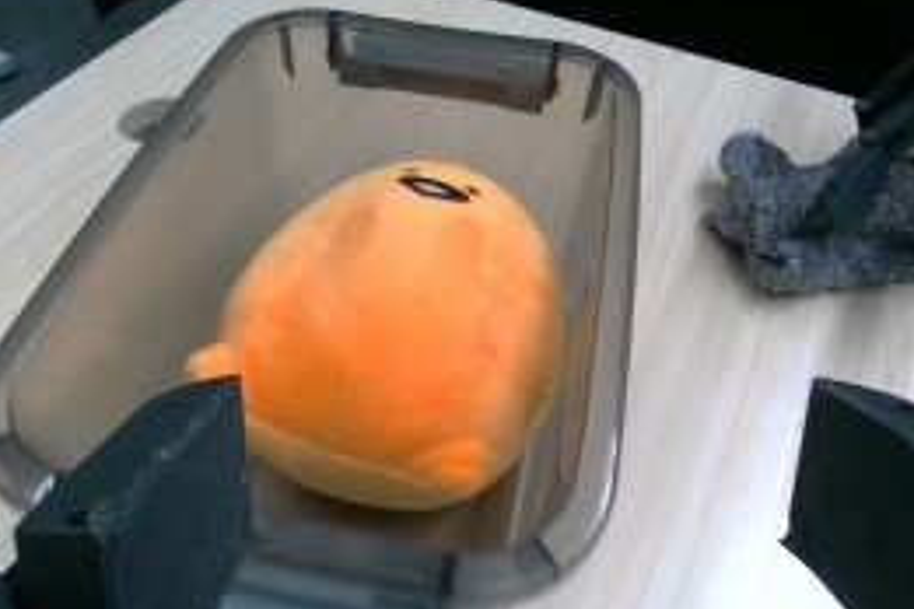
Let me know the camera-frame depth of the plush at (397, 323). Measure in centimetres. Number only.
24.6
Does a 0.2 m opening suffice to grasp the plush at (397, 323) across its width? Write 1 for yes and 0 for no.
1
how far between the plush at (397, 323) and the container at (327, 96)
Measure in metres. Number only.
0.144
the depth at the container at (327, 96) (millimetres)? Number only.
335
